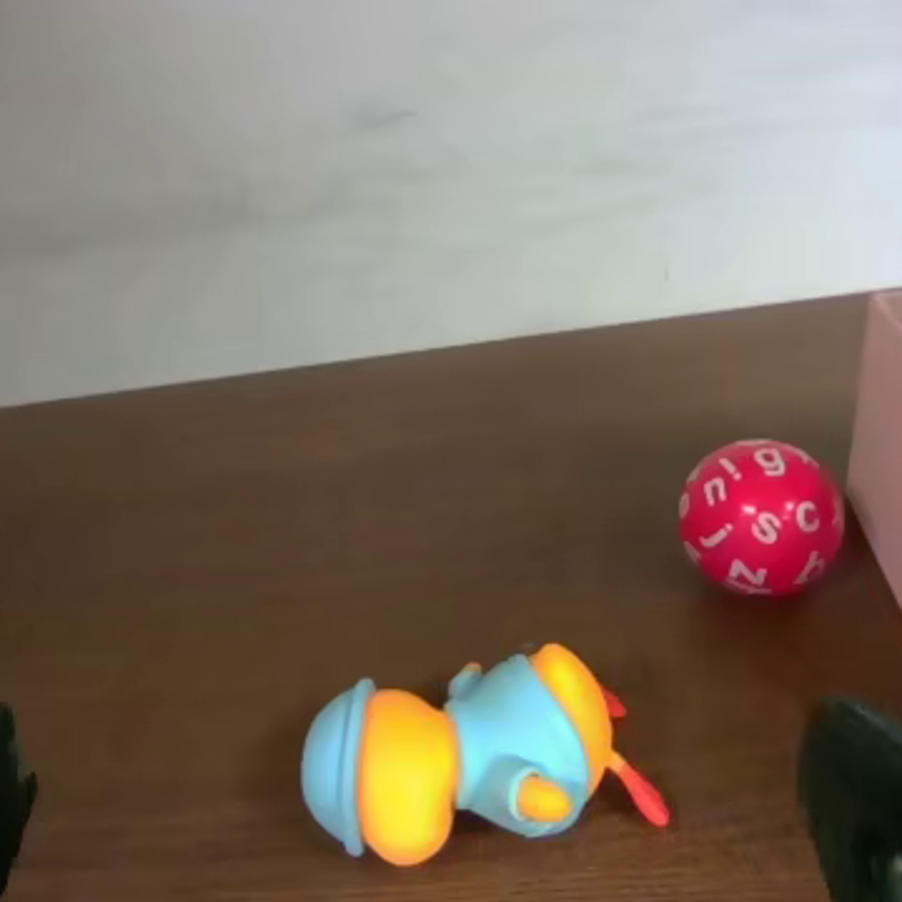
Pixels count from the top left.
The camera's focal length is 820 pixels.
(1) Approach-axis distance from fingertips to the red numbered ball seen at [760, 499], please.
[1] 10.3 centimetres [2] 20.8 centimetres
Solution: 2
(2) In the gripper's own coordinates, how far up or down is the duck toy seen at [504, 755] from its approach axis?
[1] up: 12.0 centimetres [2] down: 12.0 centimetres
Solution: 2
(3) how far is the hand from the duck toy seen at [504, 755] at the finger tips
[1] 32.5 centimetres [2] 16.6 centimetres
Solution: 2
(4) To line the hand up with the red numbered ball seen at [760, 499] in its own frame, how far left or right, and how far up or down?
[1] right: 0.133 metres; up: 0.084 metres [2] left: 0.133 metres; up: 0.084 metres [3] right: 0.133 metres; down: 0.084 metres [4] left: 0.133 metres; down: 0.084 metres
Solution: 3
